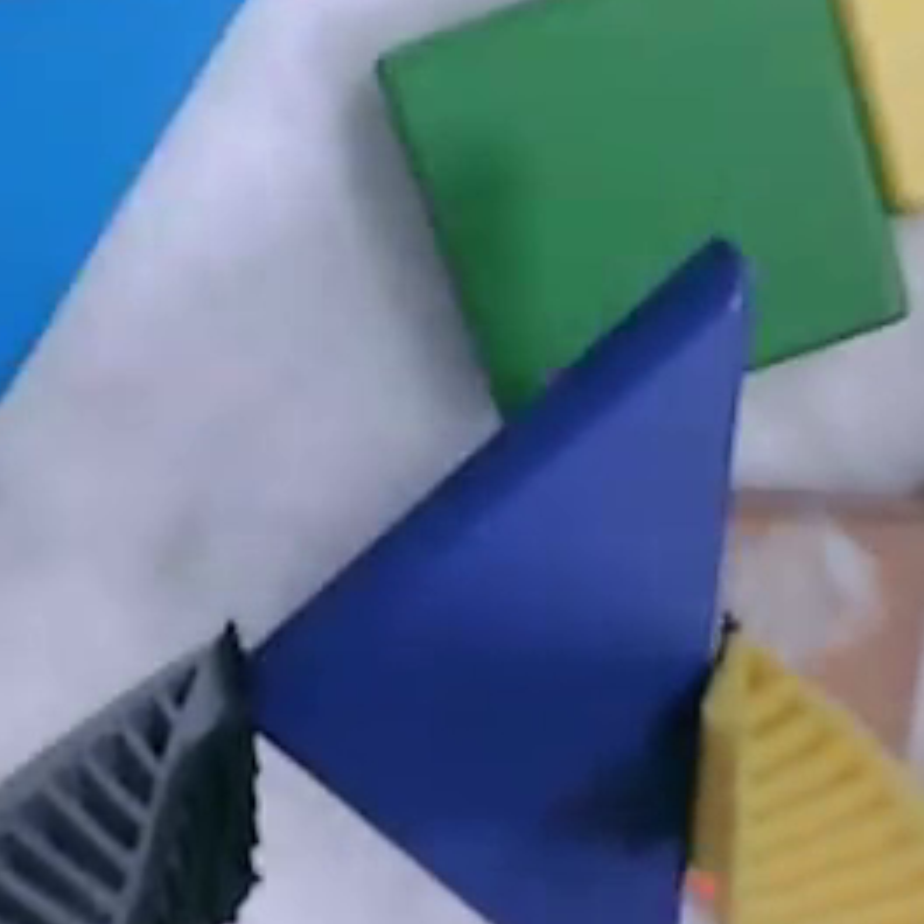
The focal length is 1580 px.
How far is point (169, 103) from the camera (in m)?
0.13
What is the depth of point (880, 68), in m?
0.12
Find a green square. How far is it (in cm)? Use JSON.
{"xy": [645, 110], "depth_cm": 12.6}
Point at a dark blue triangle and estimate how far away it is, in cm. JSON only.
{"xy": [491, 684], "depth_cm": 11.6}
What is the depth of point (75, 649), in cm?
15.2
